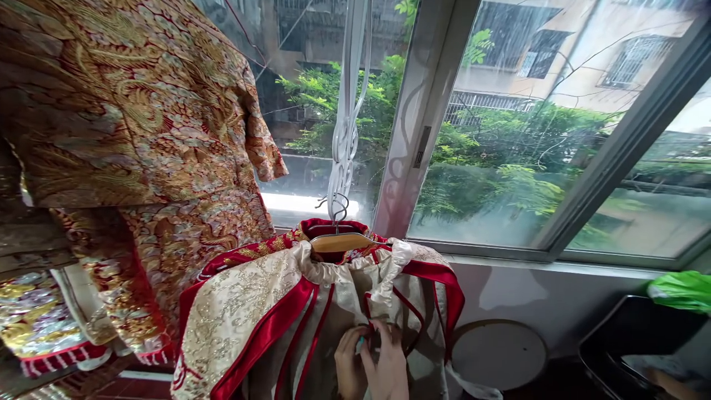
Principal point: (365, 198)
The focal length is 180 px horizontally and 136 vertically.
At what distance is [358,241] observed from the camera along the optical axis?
32.5cm

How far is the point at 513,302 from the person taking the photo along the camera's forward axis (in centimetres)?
97.4

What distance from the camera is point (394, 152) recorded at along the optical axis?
63.8 cm

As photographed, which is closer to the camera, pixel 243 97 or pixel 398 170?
pixel 243 97

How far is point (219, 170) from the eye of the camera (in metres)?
0.41

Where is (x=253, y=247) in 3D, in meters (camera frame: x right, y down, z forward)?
(-0.205, 0.120, 0.326)

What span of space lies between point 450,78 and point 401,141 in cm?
26.4

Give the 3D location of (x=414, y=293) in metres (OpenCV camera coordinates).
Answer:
(0.092, 0.240, 0.337)

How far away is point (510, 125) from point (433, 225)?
2510mm

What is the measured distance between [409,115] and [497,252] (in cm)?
91.7

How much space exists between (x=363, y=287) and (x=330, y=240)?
18.5 cm

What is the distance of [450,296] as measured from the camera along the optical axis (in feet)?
1.24

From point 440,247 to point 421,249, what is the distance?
0.61 meters

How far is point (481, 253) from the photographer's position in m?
0.83

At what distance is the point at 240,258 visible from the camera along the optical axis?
0.32 meters

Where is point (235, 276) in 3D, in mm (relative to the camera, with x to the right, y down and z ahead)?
(-206, 165, 282)

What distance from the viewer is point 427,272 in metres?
0.34

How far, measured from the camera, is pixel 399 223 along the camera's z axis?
0.77 meters

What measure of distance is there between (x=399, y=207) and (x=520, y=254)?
0.71 m
